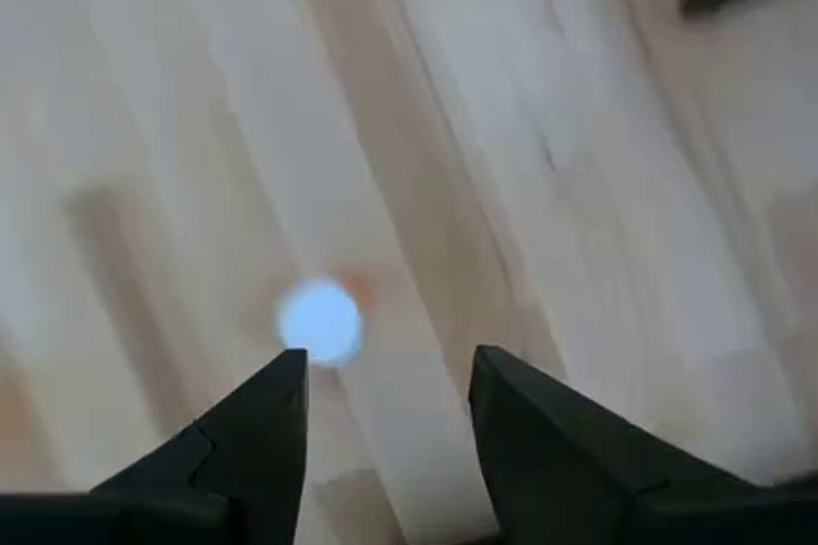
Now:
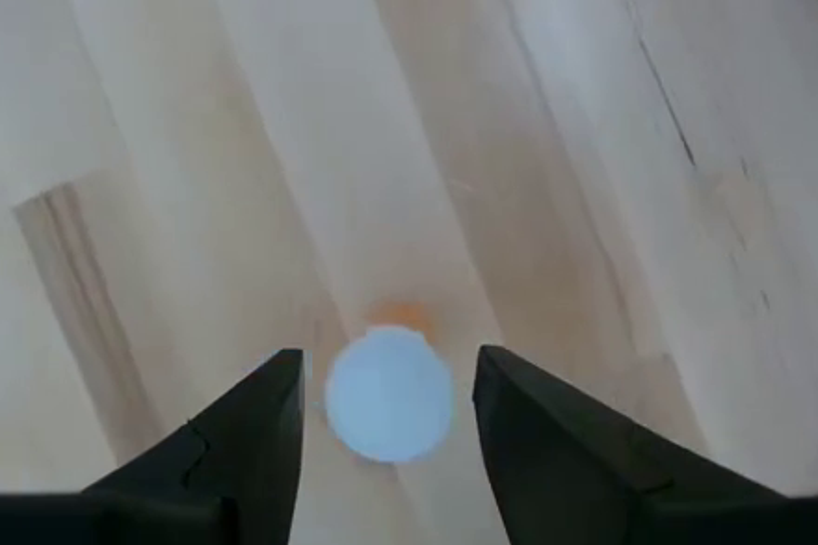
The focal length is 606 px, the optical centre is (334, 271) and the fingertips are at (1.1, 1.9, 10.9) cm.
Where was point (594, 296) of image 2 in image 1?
[485, 264]
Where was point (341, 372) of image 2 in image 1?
[299, 312]
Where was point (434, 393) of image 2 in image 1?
[350, 320]
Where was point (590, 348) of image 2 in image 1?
[483, 301]
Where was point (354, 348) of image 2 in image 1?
[311, 298]
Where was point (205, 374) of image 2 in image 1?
[207, 329]
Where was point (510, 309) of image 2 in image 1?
[425, 273]
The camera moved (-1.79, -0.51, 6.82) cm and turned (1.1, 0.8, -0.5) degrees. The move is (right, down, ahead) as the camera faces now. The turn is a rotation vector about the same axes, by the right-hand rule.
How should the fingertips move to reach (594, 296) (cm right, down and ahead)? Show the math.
Same point in image 1: (485, 264)
Lens distortion: small
With the camera's turn undone = (485, 264) rotated by (-1.1, -0.8, 0.5) degrees = (476, 277)
Parallax in x = 476 - 594 = -118 px
Pixels from centre = 476 - 334 = 142 px
Depth = (focal length × move right - pixels from centre × move ahead) / parallax = (606 × (-1.79) - 142 × 6.82) / (-118) = (-1084.74 - 968.44) / (-118) = -2053.18 / (-118) = 17.4 cm
Right of the camera = (x - centre x) × depth / focal length = (594 - 334) × 17.4 / 606 = 7.5 cm
Down from the camera = (y - centre y) × depth / focal length = (296 - 271) × 17.4 / 606 = 0.7 cm
Offset = (right, down, depth) - fingertips = (7.5, 0.7, 17.4) - (1.1, 1.9, 10.9) = (6.4, -1.2, 6.5) cm
Between the fingers? no
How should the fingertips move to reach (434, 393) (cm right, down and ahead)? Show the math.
Same point in image 1: (350, 320)
Lens distortion: small
With the camera's turn undone = (350, 320) rotated by (-1.1, -0.8, 0.5) degrees = (341, 332)
Parallax in x = 341 - 434 = -93 px
Pixels from centre = 341 - 334 = 7 px
Depth = (focal length × move right - pixels from centre × move ahead) / parallax = (606 × (-1.79) - 7 × 6.82) / (-93) = (-1084.74 - 47.74) / (-93) = -1132.48 / (-93) = 12.2 cm
Right of the camera = (x - centre x) × depth / focal length = (434 - 334) × 12.2 / 606 = 2.0 cm
Down from the camera = (y - centre y) × depth / focal length = (393 - 271) × 12.2 / 606 = 2.5 cm
Offset = (right, down, depth) - fingertips = (2.0, 2.5, 12.2) - (1.1, 1.9, 10.9) = (0.9, 0.6, 1.3) cm
Between the fingers? maybe
